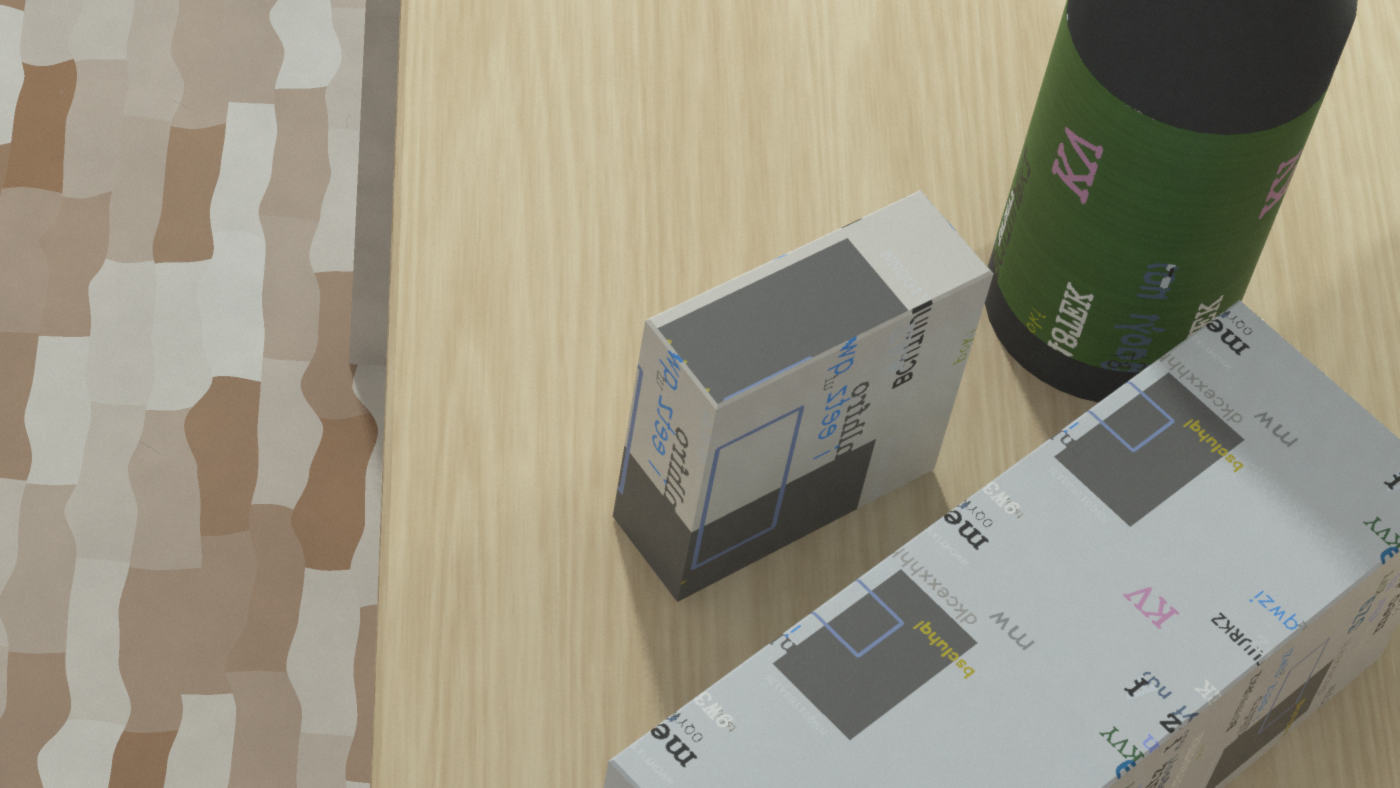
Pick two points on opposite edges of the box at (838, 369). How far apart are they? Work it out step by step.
Real span ≈ 10.4 cm
Edge pixels: (618, 483), (987, 292)
Span in the image = sqrt((987 - 618)^2 + (483 - 292)^2) = 416 px
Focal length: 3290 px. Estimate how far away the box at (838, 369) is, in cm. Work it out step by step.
Distance from the camera = focal length * real span / span in the image = 3290 * 10.4 / 416 = 82.2 cm
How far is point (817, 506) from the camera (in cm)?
83.1
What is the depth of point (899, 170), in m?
0.917
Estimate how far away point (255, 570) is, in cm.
164.5
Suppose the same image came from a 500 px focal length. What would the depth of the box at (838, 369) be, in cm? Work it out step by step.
Distance from the camera = focal length * real span / span in the image = 500 * 10.4 / 416 = 12.5 cm
